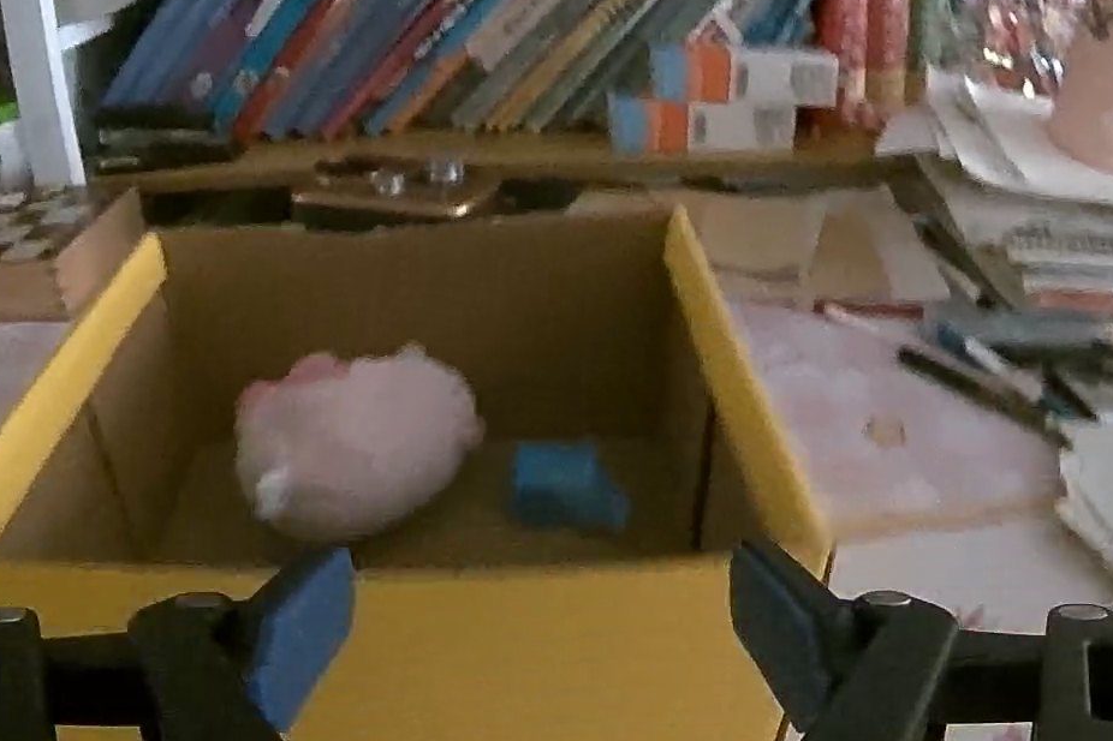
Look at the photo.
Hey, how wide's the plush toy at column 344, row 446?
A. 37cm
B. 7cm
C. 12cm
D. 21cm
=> B. 7cm
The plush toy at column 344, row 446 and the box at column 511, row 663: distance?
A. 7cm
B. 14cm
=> B. 14cm
